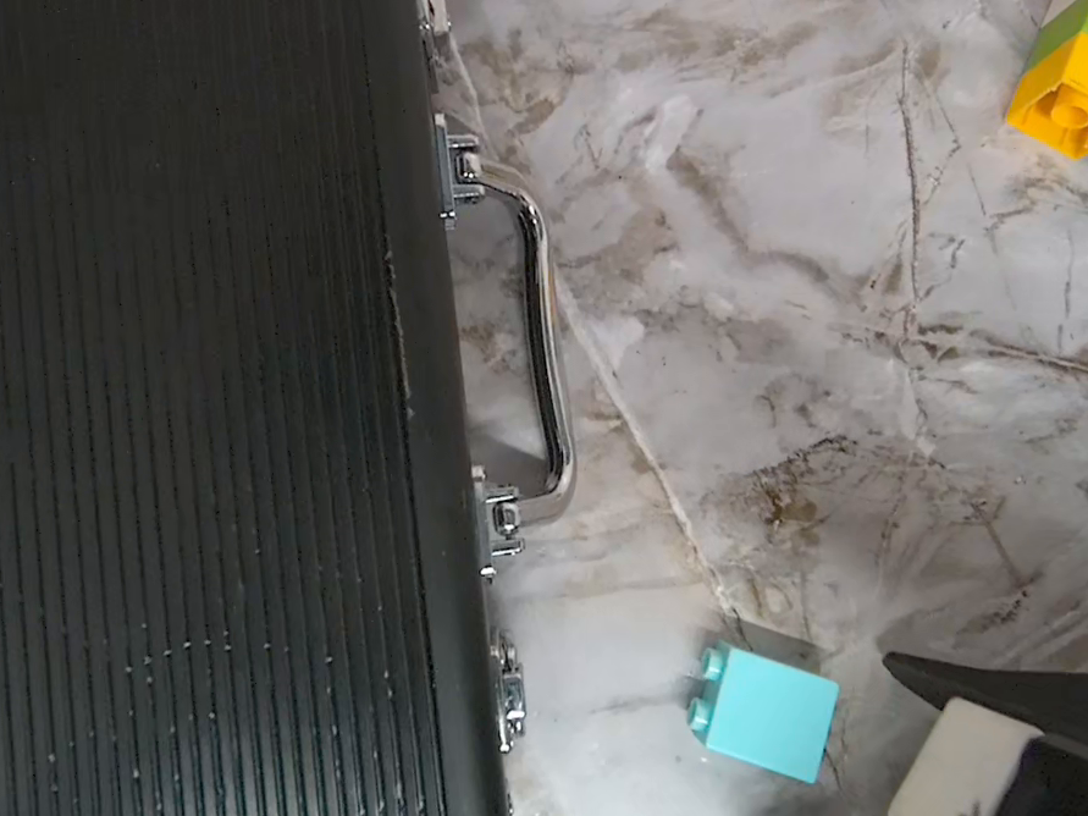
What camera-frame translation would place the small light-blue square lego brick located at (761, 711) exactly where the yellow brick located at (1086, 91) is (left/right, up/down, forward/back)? right: 11.5 cm / up: 19.5 cm / forward: 1.3 cm
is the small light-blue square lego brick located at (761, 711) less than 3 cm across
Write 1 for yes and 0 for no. 0
